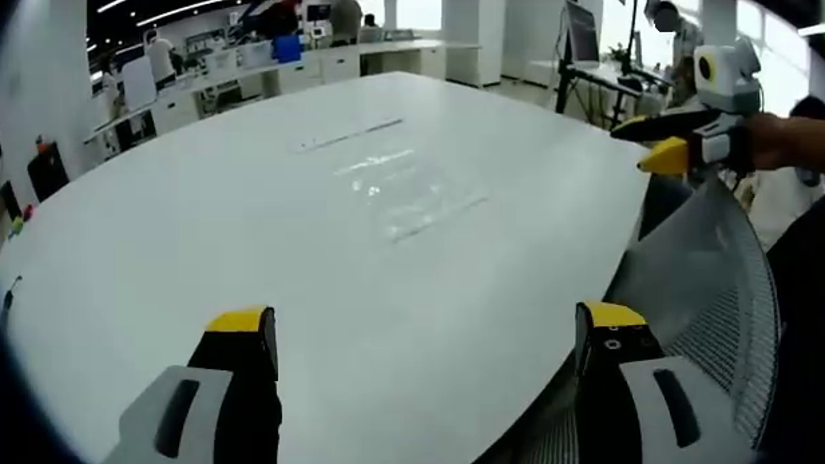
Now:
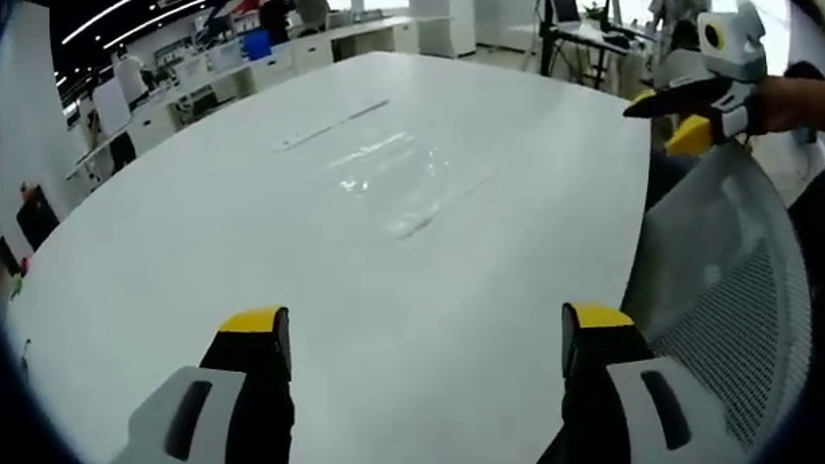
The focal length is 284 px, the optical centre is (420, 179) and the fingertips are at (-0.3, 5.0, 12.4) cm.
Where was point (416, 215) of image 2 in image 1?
[415, 225]
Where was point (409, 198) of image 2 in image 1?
[411, 209]
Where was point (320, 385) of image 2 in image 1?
[310, 378]
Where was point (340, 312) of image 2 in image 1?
[330, 303]
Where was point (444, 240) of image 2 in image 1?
[440, 251]
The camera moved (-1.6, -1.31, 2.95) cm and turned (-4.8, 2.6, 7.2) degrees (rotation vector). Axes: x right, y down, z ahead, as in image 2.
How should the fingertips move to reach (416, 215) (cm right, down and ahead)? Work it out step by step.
In image 1: (415, 225)
Lens distortion: too large to triangulate
Depth by eye ~ 34.3 cm
Right of the camera = (x - centre x) * depth / focal length = (416 - 420) * 34.3 / 284 = -0.5 cm
Down from the camera = (y - centre y) * depth / focal length = (215 - 179) * 34.3 / 284 = 4.3 cm
From the fingertips = (right, down, depth) - fingertips = (-0.5, 4.3, 34.3) - (-0.3, 5.0, 12.4) = (-0.2, -0.7, 21.9) cm
Between the fingers? no
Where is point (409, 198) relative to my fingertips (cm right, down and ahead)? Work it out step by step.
In image 1: (411, 209)
Lens distortion: small
Corrected for the turn = (411, 209) rotated by (4.8, -2.6, -7.2) degrees = (401, 187)
Shift in y = 187 - 198 = -11 px
Pixels from centre = 187 - 179 = 8 px
Depth = (focal length * move down - pixels from centre * move ahead) / shift = (284 * (-1.31) - 8 * 2.95) / (-11) = (-372.04 - 23.6) / (-11) = -395.64 / (-11) = 36.0 cm
Right of the camera = (x - centre x) * depth / focal length = (409 - 420) * 36.0 / 284 = -1.4 cm
Down from the camera = (y - centre y) * depth / focal length = (198 - 179) * 36.0 / 284 = 2.4 cm
From the fingertips = (right, down, depth) - fingertips = (-1.4, 2.4, 36.0) - (-0.3, 5.0, 12.4) = (-1.1, -2.6, 23.6) cm
Between the fingers? no
